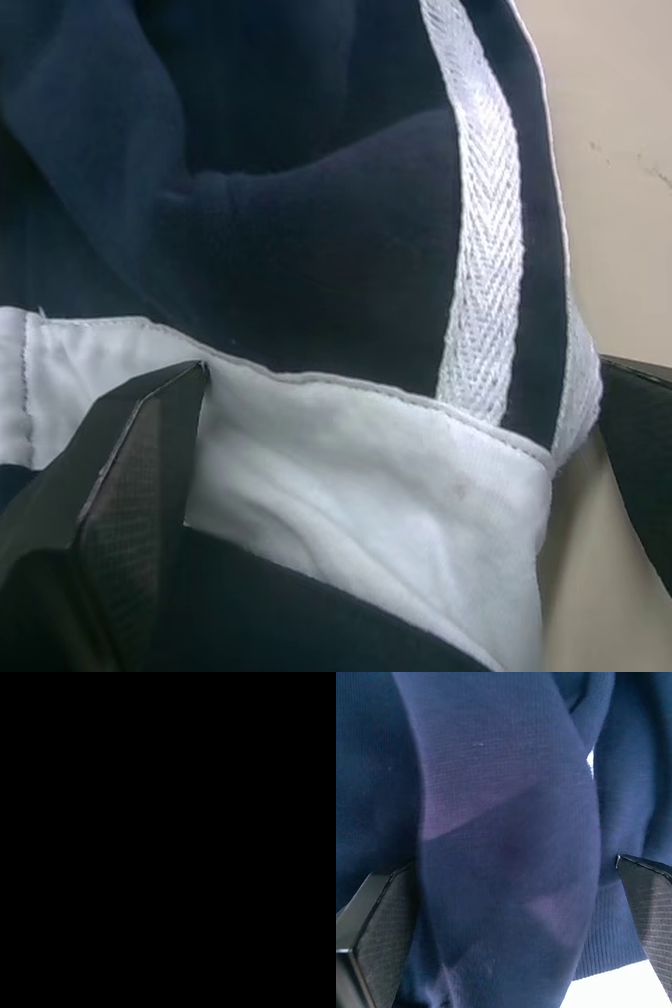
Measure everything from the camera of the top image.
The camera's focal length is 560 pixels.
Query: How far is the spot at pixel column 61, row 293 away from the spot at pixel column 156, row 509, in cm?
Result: 5.9 centimeters
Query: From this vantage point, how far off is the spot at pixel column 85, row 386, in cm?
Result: 10.5 centimeters
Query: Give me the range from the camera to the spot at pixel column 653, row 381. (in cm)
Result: 8.0 centimeters
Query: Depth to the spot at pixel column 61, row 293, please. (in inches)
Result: 4.4 inches
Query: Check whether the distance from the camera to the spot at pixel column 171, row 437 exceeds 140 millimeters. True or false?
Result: False
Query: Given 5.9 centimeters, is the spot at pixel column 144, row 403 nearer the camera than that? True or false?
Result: False
